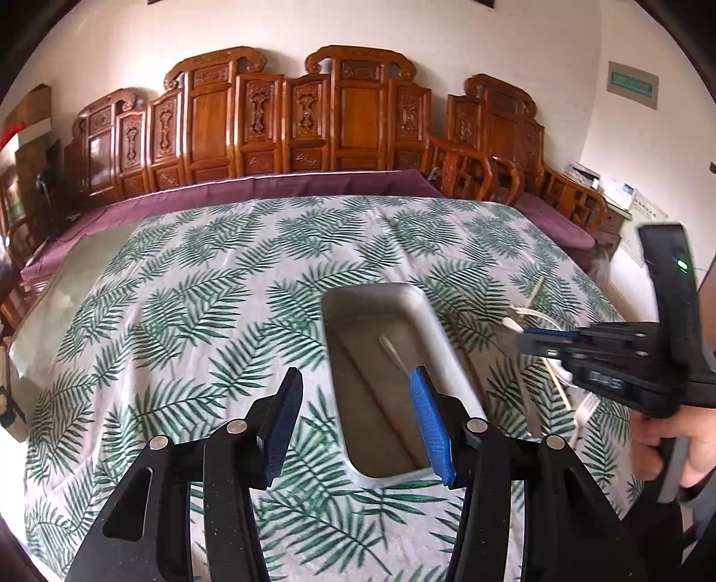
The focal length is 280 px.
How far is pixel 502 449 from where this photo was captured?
0.066 meters

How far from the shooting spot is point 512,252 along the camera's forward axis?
0.529 meters

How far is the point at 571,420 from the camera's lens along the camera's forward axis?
249 millimetres

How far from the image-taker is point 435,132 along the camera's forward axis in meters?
1.183

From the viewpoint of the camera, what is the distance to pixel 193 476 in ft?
0.203

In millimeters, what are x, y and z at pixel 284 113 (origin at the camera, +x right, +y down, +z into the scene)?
(-329, -860, 989)

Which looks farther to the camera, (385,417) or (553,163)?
(553,163)

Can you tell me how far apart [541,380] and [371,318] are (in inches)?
9.64

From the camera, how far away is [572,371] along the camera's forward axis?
12.8 centimetres

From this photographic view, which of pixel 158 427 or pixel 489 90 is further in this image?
pixel 489 90

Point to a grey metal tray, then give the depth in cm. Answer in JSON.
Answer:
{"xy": [428, 323], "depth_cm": 30.6}

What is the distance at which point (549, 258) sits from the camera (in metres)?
0.537

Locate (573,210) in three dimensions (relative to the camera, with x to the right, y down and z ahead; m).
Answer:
(1.182, -0.518, 1.096)

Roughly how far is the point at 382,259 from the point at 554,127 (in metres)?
1.827

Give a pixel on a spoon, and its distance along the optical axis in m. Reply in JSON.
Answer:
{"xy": [394, 354], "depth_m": 0.314}

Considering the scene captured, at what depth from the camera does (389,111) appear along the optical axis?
1.059 metres

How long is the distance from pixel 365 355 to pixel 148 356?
278 mm

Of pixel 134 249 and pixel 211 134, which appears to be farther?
pixel 211 134

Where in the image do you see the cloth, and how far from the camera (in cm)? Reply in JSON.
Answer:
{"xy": [179, 314], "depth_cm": 33.0}

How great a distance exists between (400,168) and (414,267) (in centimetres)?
99.7

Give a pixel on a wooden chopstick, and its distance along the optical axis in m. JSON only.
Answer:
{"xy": [374, 399], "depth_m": 0.272}
